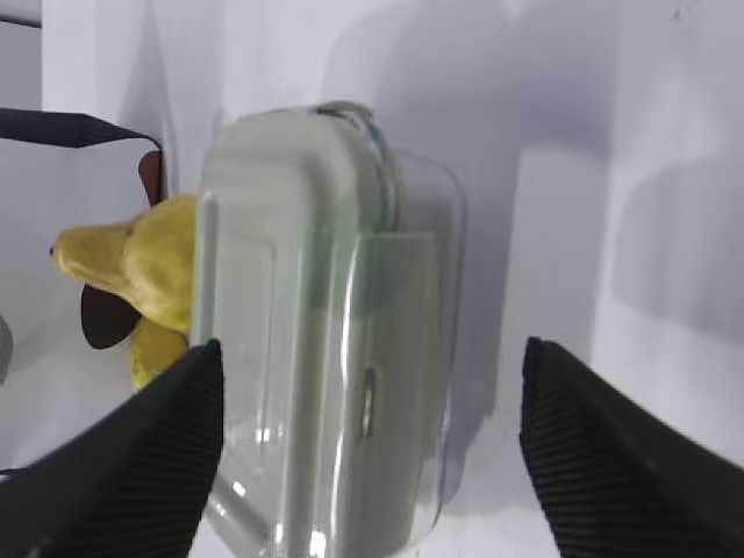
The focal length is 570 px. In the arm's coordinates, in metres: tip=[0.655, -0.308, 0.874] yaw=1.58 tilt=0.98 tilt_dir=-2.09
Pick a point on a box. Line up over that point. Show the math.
Box: pixel (315, 337)
Spot straight below the gripper: (544, 348)
Offset right in the picture ≈ -0.027 m
Offset up in the picture ≈ 0.005 m
Picture right, in the arm's axes = (cos(yaw), sin(yaw)) = (cos(1.58), sin(1.58)) = (-0.009, 1.000)
Picture up, in the arm's axes = (-sin(yaw), cos(yaw)) = (-1.000, -0.009)
Move = offset right * picture right + offset up * picture up = -0.027 * (-0.009, 1.000) + 0.005 * (-1.000, -0.009) = (-0.005, -0.027) m
Goal = tip + move = (0.655, -0.308) + (-0.005, -0.027) = (0.650, -0.335) m
Length of the move = sqrt((-0.005)^2 + (-0.027)^2) = 0.027 m
Lined up to begin with (within 0.02 m)? 0.027 >= 0.02, so no
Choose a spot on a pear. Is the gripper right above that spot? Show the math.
Pear: pixel (145, 273)
Spot straight below the gripper: (544, 348)
Offset right in the picture ≈ -0.173 m
Offset up in the picture ≈ 0.020 m
Picture right, in the arm's axes = (cos(yaw), sin(yaw)) = (cos(1.58), sin(1.58)) = (-0.009, 1.000)
Picture up, in the arm's axes = (-sin(yaw), cos(yaw)) = (-1.000, -0.009)
Move = offset right * picture right + offset up * picture up = -0.173 * (-0.009, 1.000) + 0.020 * (-1.000, -0.009) = (-0.018, -0.173) m
Goal = tip + move = (0.655, -0.308) + (-0.018, -0.173) = (0.637, -0.481) m
Length of the move = sqrt((-0.018)^2 + (-0.173)^2) = 0.174 m
Lined up (within 0.02 m)? 0.174 >= 0.02, so no
